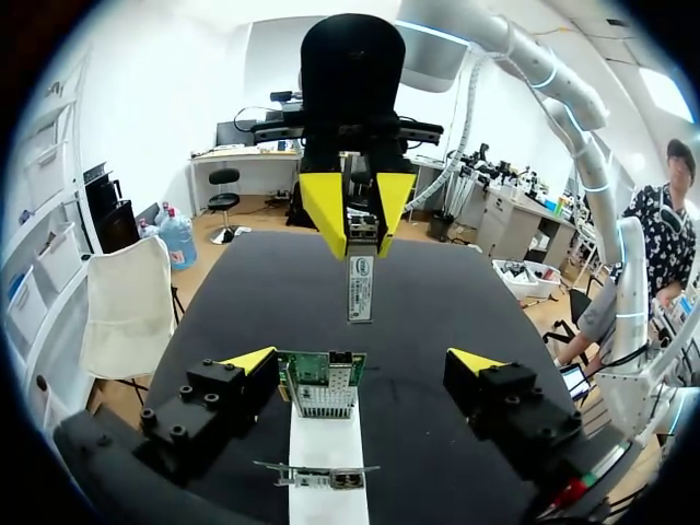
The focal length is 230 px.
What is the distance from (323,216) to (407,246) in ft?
1.565

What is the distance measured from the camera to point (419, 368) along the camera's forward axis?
0.992 ft

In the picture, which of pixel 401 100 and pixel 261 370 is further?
pixel 401 100

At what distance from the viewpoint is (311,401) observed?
17.9 centimetres

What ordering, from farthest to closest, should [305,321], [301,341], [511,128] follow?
[511,128] → [305,321] → [301,341]

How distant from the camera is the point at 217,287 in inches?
14.80

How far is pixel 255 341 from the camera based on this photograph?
0.992 ft

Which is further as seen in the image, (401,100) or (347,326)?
(401,100)

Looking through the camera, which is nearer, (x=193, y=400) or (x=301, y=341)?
(x=193, y=400)

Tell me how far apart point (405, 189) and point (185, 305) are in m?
1.652

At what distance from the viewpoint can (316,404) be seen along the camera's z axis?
0.183m

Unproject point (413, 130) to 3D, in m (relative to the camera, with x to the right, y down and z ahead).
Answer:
(0.046, -0.119, 0.170)

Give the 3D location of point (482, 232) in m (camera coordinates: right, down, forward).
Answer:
(1.131, -0.326, 1.899)

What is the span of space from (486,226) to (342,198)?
207.7 centimetres

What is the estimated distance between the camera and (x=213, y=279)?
1.282 feet

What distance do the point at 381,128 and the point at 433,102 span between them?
2.930 m

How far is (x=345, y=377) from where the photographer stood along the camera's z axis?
15.3cm

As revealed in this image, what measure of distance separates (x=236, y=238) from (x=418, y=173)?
2.419 m

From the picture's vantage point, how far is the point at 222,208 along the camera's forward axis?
1.696 m

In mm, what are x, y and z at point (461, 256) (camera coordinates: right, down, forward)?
(274, -31, 585)

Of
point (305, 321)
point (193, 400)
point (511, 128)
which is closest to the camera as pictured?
point (193, 400)

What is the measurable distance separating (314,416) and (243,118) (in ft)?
10.520

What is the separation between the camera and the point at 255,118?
2220 millimetres
